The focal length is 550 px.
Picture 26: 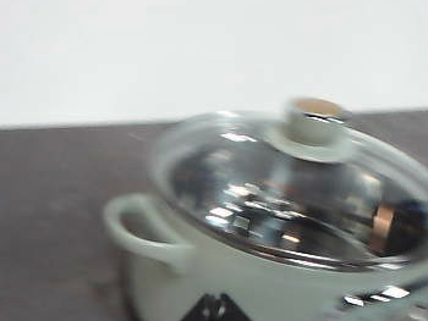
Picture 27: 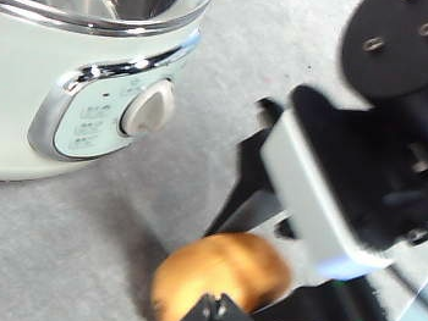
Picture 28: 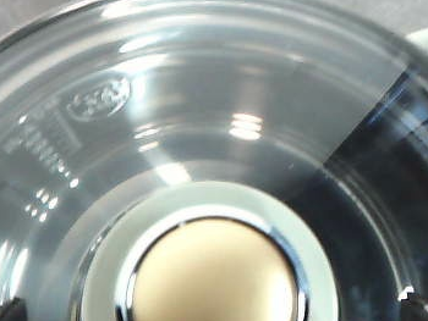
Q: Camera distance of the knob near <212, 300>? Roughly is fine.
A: It's roughly 14 cm from the lens.
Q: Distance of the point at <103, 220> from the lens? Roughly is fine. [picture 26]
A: It's 58 cm away.
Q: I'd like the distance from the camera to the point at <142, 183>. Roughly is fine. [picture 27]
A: That's 40 cm.
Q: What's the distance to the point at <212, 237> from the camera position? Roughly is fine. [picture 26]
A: 34 cm from the camera.
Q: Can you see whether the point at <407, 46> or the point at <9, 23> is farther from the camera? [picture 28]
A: The point at <9, 23>, by depth.
